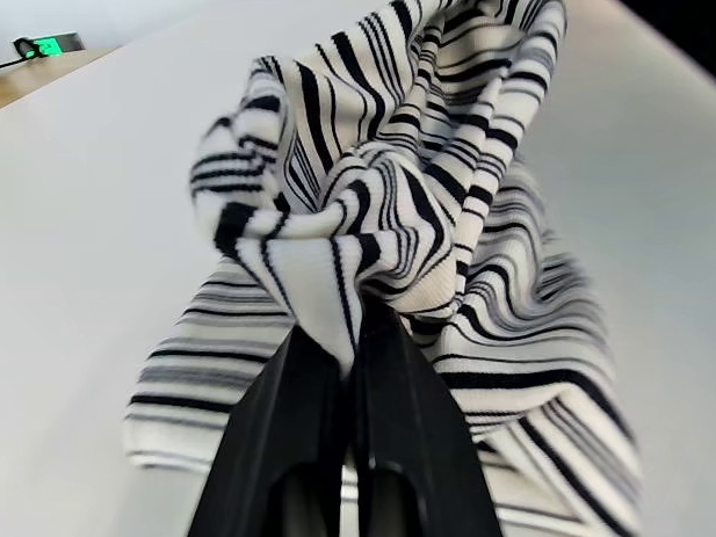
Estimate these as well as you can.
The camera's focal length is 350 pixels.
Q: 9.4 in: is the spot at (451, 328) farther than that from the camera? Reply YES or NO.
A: NO
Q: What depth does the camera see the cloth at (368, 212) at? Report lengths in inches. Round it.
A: 3 in
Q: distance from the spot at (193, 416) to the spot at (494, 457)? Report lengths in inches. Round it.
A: 3 in
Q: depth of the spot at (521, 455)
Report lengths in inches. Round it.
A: 3 in
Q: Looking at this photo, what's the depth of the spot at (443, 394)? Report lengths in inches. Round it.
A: 2 in
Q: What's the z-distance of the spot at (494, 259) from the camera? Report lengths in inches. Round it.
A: 4 in
